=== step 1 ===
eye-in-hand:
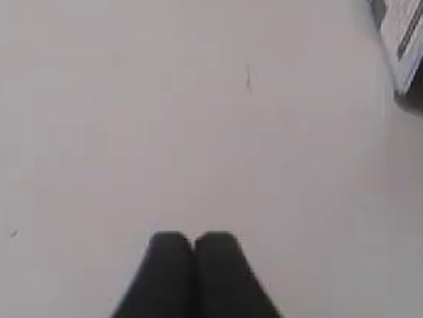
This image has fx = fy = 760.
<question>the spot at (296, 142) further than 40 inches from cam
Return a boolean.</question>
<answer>False</answer>
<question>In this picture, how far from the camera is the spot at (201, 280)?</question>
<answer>Approximately 3.9 inches</answer>
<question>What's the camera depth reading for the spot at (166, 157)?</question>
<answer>Approximately 16.3 inches</answer>
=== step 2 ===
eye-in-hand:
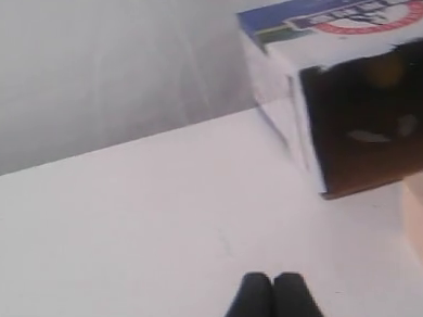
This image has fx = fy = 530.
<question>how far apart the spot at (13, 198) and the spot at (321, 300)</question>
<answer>Approximately 16.2 inches</answer>
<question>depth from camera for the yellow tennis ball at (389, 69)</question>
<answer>Approximately 19.2 inches</answer>
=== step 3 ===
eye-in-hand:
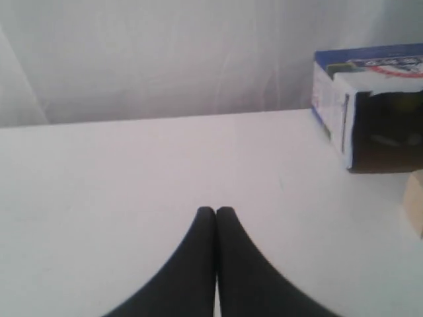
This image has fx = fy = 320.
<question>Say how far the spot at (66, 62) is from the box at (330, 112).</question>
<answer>Approximately 22.5 inches</answer>
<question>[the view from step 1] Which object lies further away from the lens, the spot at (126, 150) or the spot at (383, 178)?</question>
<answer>The spot at (383, 178)</answer>
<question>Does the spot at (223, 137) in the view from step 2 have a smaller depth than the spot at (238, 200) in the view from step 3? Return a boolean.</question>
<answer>False</answer>
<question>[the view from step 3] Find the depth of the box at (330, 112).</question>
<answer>Approximately 22.7 inches</answer>
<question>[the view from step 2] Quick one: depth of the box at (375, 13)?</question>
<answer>Approximately 22.6 inches</answer>
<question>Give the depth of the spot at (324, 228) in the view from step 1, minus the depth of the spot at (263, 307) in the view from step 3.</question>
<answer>13.9 inches</answer>
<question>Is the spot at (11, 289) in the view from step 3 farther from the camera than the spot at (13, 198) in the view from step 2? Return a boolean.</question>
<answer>False</answer>
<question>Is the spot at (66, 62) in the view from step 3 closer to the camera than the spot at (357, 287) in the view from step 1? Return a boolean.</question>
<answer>False</answer>
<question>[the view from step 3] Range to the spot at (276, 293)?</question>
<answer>Approximately 2.6 inches</answer>
